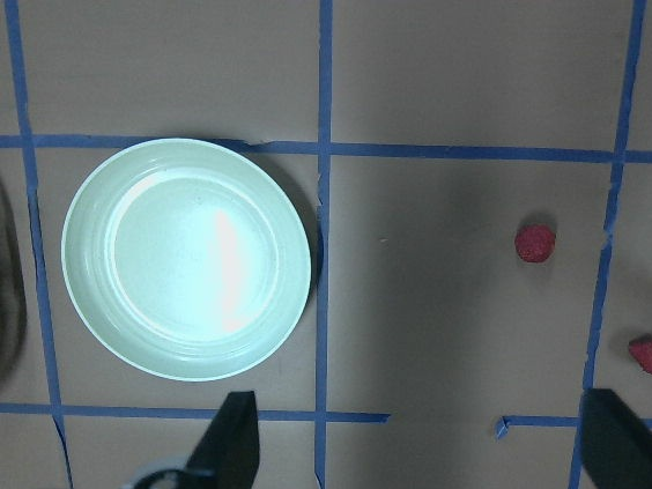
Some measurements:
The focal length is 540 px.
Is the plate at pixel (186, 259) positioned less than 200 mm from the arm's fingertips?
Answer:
Nope.
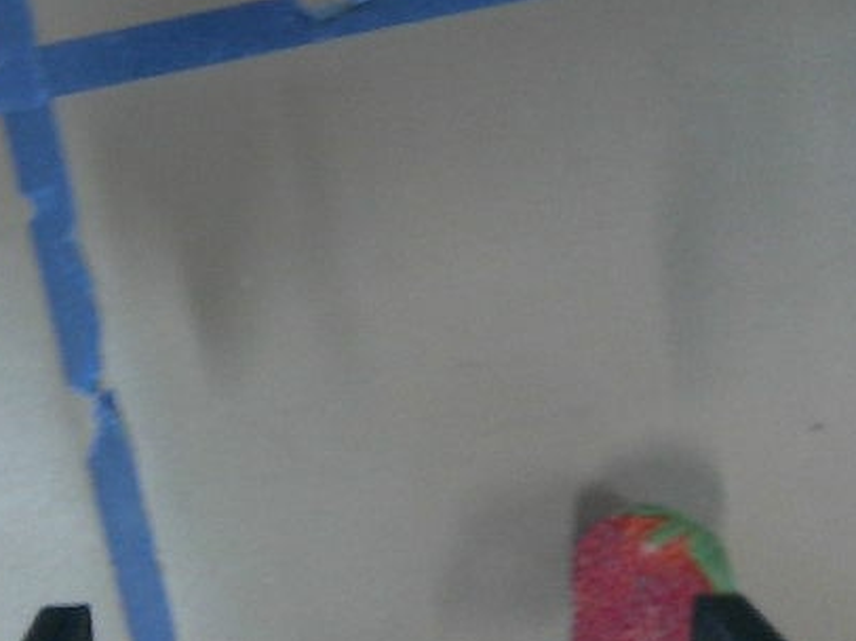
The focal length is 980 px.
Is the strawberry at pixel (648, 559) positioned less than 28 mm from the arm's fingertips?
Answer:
Nope.
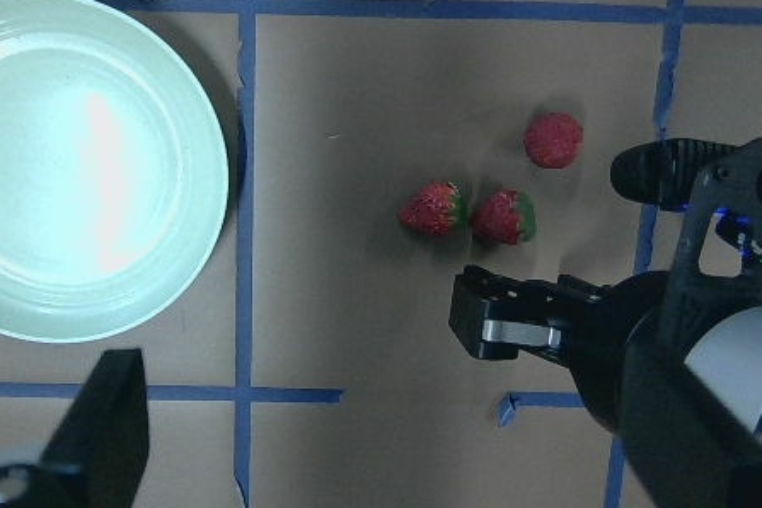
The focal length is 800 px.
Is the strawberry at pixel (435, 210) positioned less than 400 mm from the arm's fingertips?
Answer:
Yep.
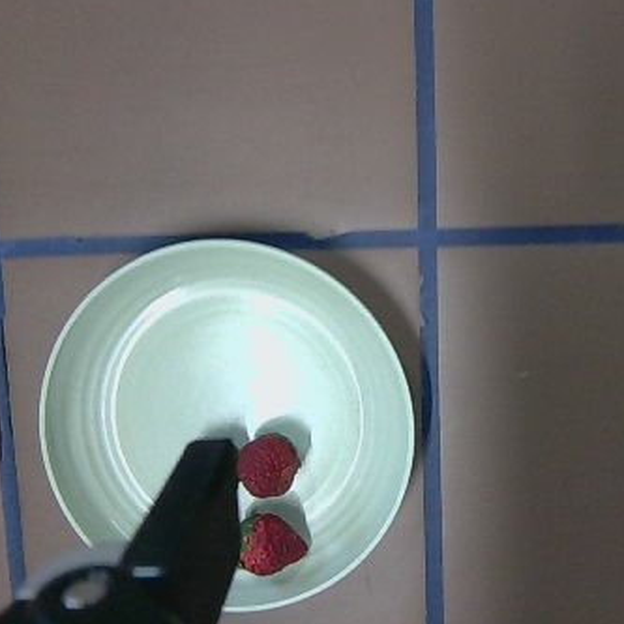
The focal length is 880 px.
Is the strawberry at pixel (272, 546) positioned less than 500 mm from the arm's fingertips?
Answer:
Yep.
